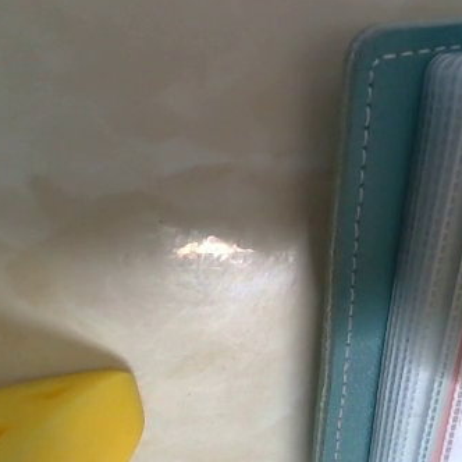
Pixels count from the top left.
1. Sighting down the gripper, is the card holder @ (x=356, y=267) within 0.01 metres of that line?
nope
